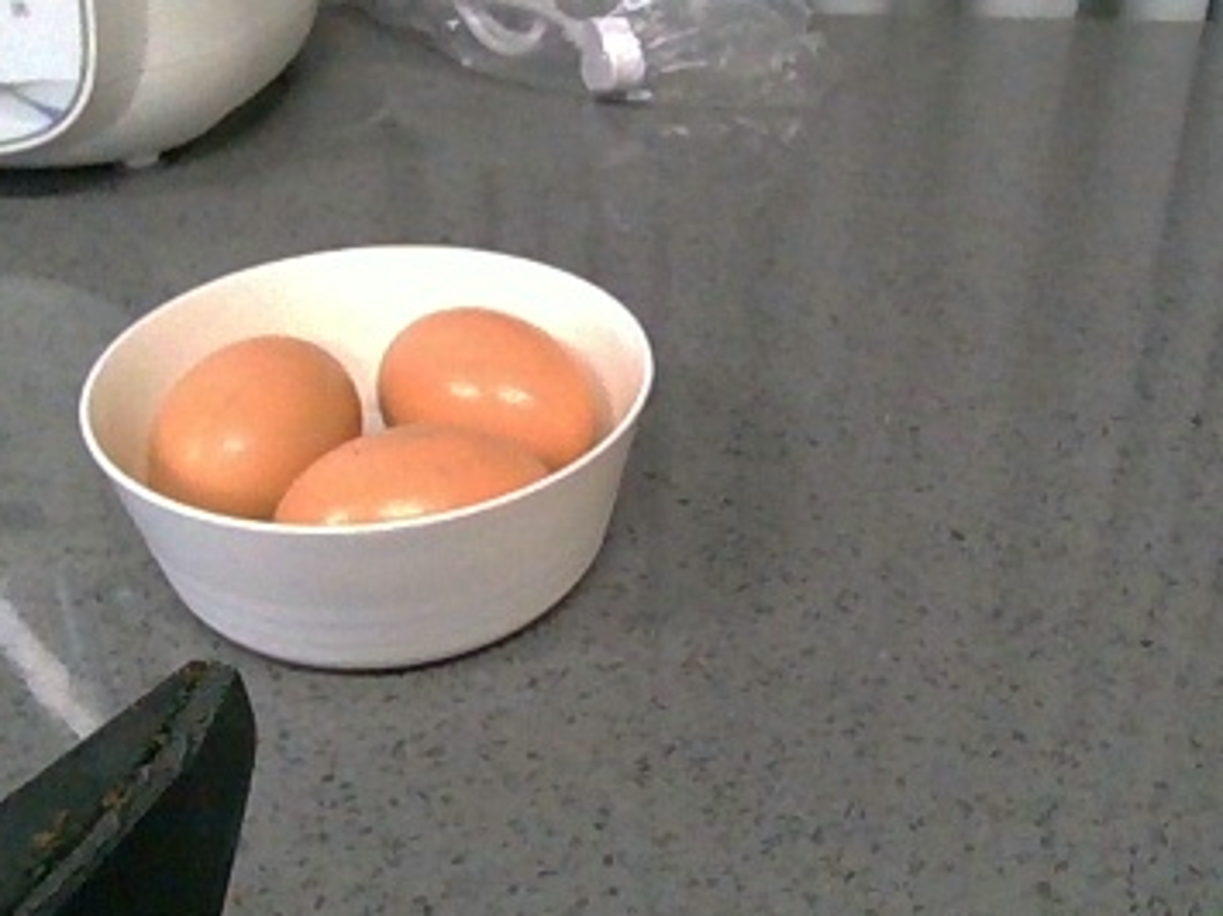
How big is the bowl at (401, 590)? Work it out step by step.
Actual span ≈ 10.5 cm
Opposite edges: (94, 458), (625, 458)
Apparent span = 625 - 94 = 531 px
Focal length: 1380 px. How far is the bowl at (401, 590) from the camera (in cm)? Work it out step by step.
Distance from the camera = focal length * actual span / apparent span = 1380 * 10.5 / 531 = 27.3 cm
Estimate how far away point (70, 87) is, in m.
0.45
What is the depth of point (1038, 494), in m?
0.34
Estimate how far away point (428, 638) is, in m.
0.27
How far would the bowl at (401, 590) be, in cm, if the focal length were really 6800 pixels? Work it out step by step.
Distance from the camera = focal length * actual span / apparent span = 6800 * 10.5 / 531 = 134.5 cm
